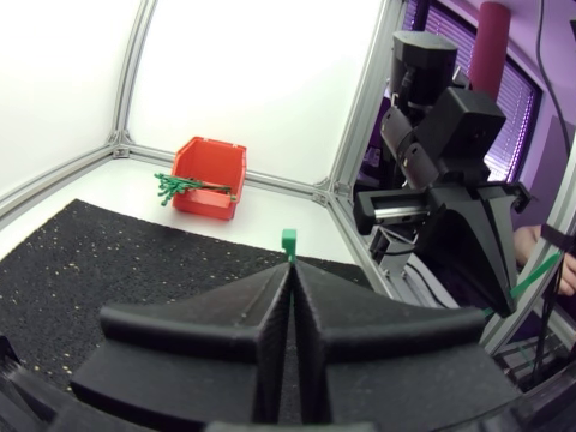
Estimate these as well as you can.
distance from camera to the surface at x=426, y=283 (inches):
19.4
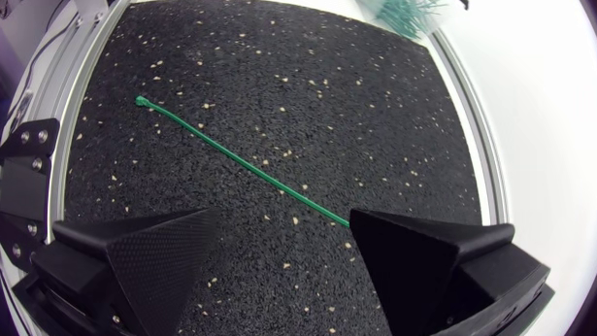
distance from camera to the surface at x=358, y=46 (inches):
11.5
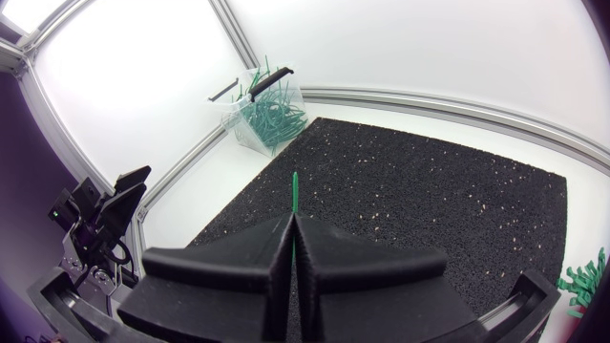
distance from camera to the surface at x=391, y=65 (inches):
17.1
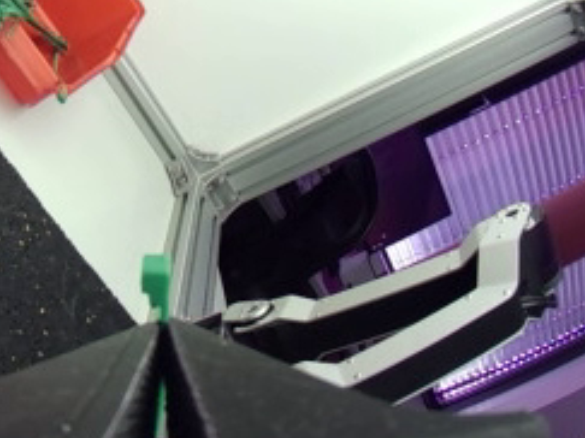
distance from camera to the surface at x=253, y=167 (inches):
34.2
